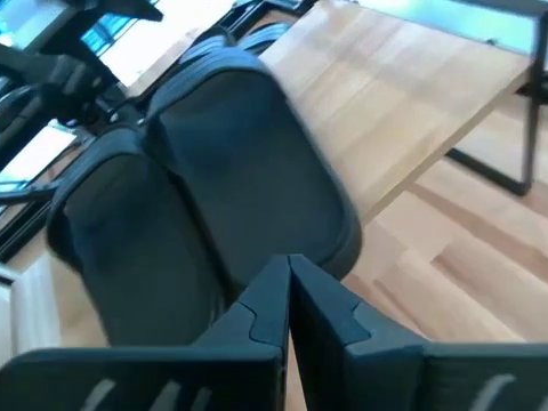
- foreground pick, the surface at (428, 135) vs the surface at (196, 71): surface at (428, 135)
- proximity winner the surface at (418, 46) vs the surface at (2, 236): surface at (418, 46)
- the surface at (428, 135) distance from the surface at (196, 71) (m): 0.158
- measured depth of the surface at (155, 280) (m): 0.225
